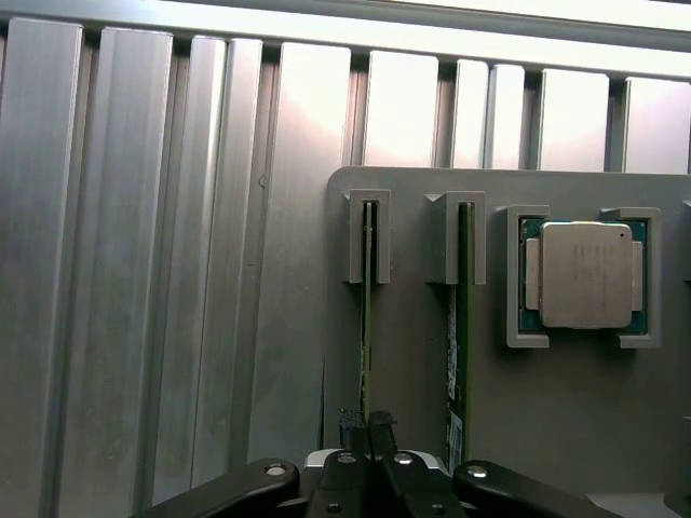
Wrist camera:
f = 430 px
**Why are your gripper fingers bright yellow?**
They're black, not yellow.

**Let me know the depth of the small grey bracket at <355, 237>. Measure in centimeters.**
16.1

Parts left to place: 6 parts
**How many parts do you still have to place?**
I still have 6 parts to place.

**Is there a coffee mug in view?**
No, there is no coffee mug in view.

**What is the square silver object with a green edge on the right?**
It is a computer processor.

